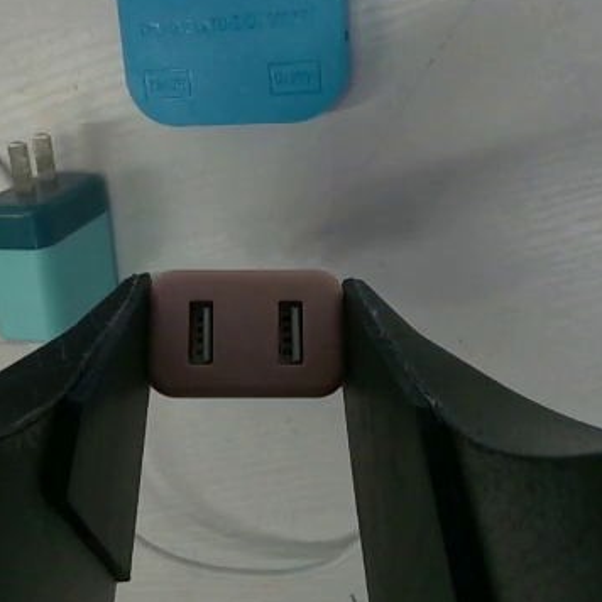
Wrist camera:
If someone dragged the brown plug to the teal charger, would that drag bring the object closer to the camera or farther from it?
farther
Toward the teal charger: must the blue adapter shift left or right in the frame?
left
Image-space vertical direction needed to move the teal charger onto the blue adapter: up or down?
up
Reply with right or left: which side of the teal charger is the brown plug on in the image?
right
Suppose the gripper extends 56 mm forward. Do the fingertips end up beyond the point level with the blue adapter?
no
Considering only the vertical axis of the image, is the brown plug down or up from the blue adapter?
down
